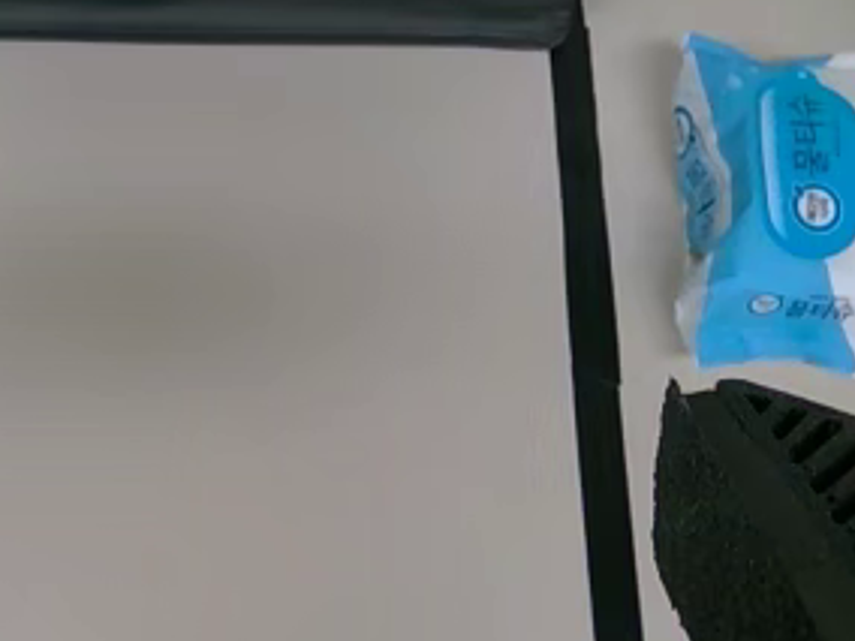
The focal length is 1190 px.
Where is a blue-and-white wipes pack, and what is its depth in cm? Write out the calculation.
Location: (799, 275)
Opposite edges: (795, 63), (800, 360)
Size in pixels = √((800 − 795)² + (360 − 63)²) = 297 px
Physical size ≈ 12.0 cm
Depth = focal length × physical size ÷ size in pixels = 1190 × 12.0 ÷ 297 = 48.1 cm
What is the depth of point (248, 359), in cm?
47.6
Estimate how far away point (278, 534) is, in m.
0.446
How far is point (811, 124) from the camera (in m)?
0.455
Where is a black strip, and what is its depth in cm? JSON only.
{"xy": [597, 290], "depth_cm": 49.2}
